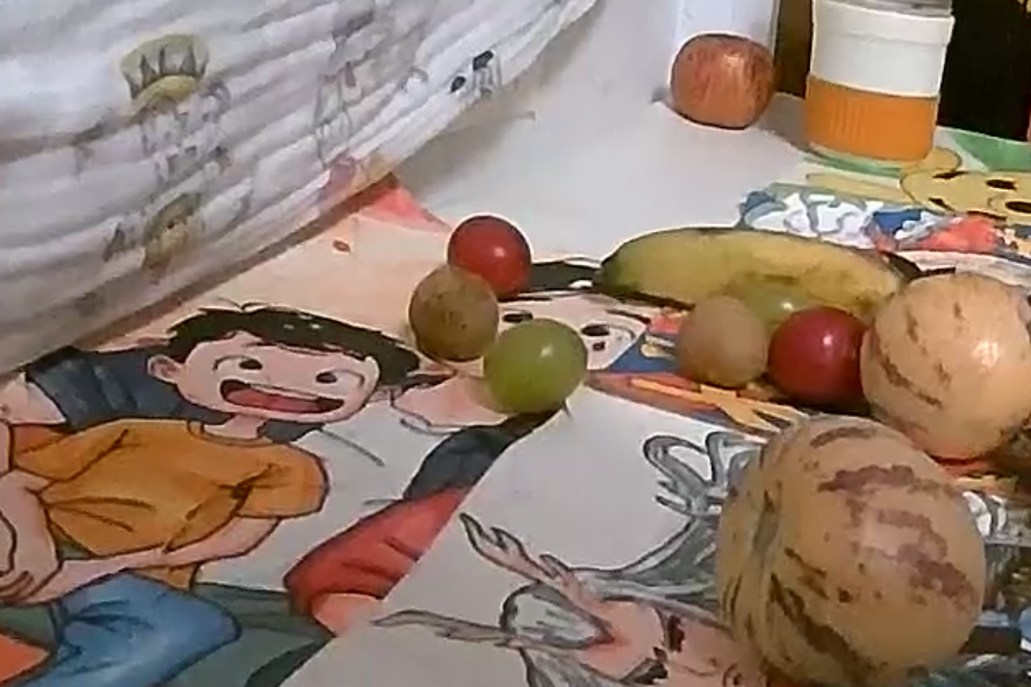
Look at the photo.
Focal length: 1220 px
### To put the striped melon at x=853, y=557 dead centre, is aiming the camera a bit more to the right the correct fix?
Yes.

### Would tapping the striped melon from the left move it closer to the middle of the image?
No.

